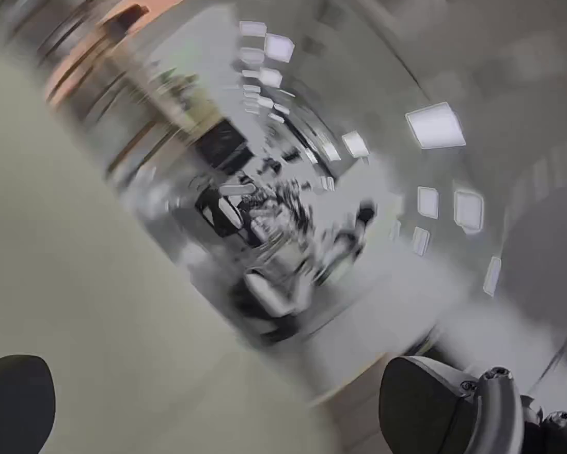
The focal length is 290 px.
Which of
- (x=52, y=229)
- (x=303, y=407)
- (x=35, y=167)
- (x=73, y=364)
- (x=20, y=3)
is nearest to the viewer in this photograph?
(x=73, y=364)

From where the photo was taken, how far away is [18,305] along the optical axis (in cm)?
35.9

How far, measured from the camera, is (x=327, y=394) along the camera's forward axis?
3.650 feet

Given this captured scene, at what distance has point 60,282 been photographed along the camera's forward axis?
499 mm

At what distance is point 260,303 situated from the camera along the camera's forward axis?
2423mm

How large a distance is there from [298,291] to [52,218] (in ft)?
7.529

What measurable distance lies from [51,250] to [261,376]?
77.2 centimetres

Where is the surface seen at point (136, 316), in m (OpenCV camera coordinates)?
(-0.365, 0.235, 0.658)

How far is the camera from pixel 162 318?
2.458ft

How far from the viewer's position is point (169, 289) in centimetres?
92.4

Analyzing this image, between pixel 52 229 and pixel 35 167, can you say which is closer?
pixel 52 229

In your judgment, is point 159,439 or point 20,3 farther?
point 20,3

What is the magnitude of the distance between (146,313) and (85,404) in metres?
0.375

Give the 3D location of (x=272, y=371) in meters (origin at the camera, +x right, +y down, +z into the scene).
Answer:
(-0.023, 0.545, 1.031)

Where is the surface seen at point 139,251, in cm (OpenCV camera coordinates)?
(-50.5, 9.1, 94.8)

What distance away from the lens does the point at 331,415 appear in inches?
38.94

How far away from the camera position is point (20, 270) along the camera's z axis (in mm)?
411

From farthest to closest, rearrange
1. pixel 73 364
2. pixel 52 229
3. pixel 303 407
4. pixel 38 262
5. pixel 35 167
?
1. pixel 303 407
2. pixel 35 167
3. pixel 52 229
4. pixel 38 262
5. pixel 73 364

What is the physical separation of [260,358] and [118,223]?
2.435ft

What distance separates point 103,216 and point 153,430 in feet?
2.477

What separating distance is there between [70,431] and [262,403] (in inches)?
23.69

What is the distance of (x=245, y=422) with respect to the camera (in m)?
0.646

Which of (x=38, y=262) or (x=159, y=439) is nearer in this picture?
(x=159, y=439)
